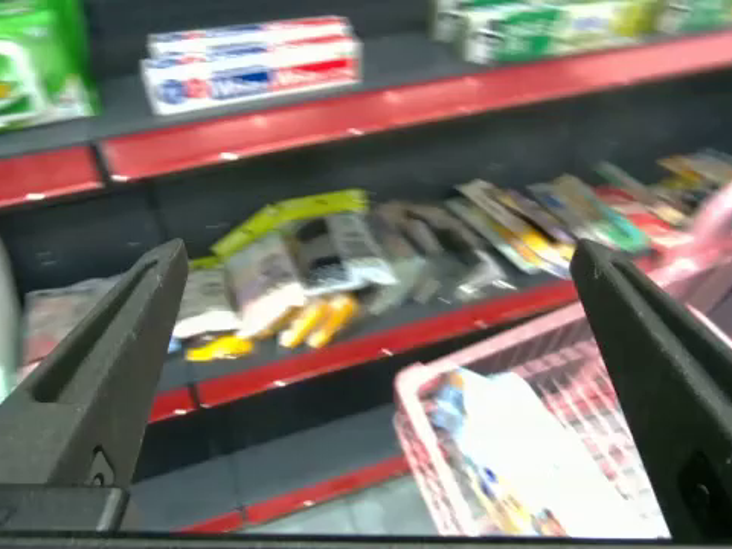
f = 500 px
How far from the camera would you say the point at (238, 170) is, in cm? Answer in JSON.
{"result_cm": 87.0}
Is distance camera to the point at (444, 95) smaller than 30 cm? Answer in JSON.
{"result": false}
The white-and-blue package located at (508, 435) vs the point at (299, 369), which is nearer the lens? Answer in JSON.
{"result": "white-and-blue package located at (508, 435)"}
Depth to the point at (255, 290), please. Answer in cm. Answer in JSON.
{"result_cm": 83.4}
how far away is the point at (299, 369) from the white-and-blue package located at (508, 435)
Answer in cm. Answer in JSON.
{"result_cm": 39.0}
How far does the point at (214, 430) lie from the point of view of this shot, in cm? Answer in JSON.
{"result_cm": 104.0}
